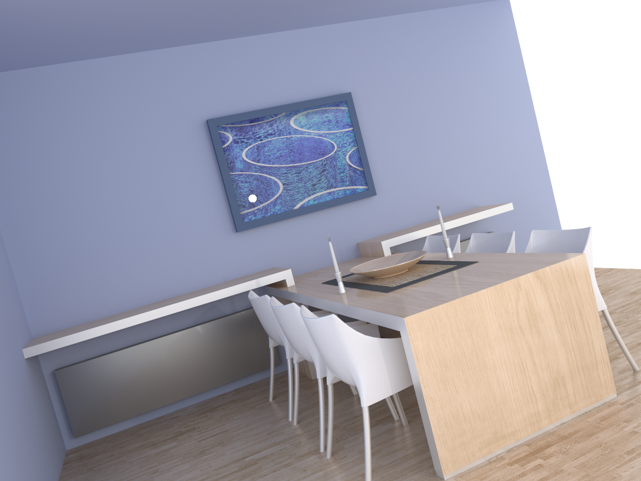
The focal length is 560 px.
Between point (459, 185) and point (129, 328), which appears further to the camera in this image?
point (459, 185)

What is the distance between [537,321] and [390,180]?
2.57 meters

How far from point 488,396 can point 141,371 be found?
2.65m

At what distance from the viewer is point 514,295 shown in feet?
8.16

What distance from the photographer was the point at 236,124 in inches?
172

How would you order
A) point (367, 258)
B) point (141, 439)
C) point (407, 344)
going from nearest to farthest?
point (407, 344), point (141, 439), point (367, 258)

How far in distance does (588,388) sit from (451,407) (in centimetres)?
75

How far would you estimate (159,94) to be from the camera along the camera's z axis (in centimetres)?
424

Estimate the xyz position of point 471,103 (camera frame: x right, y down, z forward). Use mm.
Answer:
(1410, -1287, 5200)

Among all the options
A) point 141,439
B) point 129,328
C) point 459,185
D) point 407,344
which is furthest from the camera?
point 459,185

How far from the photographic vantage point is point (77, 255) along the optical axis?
402cm

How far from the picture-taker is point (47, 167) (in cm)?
397

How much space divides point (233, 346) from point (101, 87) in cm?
218

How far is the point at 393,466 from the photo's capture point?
2.57 m

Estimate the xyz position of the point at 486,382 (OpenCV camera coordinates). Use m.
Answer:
(0.73, 0.62, 2.43)

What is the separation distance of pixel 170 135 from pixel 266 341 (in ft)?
5.80

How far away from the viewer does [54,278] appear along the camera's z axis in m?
3.97

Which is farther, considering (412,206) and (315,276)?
(412,206)

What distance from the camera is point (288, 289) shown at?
3931 mm

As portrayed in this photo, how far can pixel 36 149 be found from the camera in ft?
13.0

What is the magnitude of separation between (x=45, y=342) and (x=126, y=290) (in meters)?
0.73

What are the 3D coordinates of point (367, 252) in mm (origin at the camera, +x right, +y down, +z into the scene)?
(390, 97, 4643)

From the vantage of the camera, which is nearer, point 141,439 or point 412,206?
point 141,439
